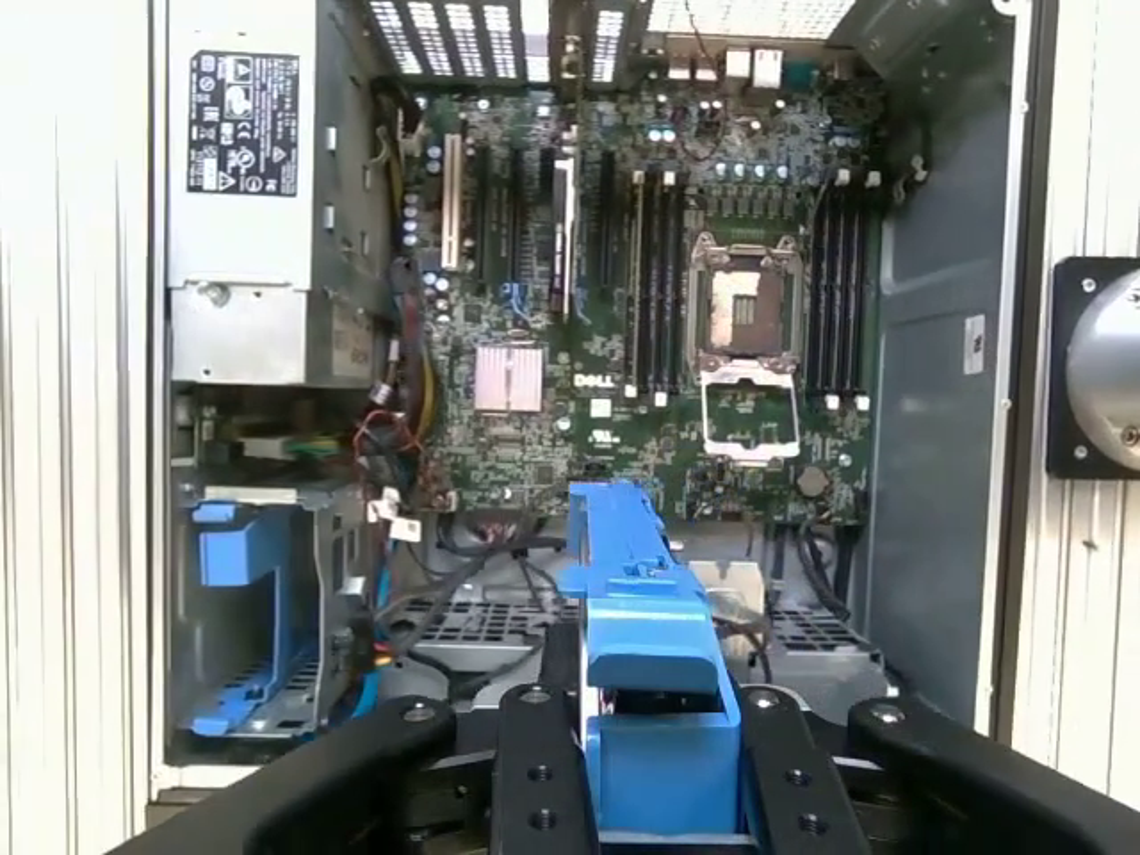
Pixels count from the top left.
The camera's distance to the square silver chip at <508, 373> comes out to 18.5 in.
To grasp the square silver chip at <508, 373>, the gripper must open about 1.7 in.
